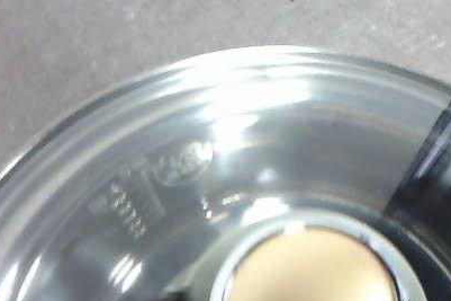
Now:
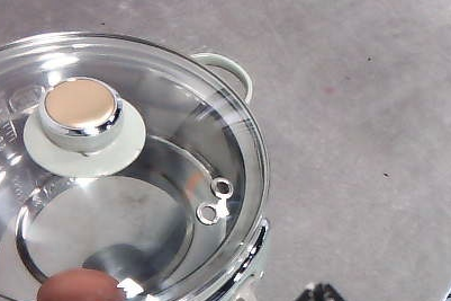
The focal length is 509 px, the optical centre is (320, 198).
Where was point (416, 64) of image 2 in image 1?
out of view
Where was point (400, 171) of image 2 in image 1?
out of view
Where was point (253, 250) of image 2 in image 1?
out of view
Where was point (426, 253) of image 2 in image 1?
out of view
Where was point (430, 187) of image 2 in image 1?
out of view
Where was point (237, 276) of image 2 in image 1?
out of view
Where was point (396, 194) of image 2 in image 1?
out of view
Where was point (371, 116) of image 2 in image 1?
out of view
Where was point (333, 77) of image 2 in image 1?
out of view
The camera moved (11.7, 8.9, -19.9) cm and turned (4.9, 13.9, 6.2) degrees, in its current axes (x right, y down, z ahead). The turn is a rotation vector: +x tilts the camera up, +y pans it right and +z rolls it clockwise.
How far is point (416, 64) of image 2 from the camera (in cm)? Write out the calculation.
In image 1: out of view, so can't triangulate
Estimated depth: about 71.1 cm
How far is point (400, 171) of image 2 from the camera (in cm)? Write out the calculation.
In image 1: out of view, so can't triangulate
Estimated depth: about 60.3 cm
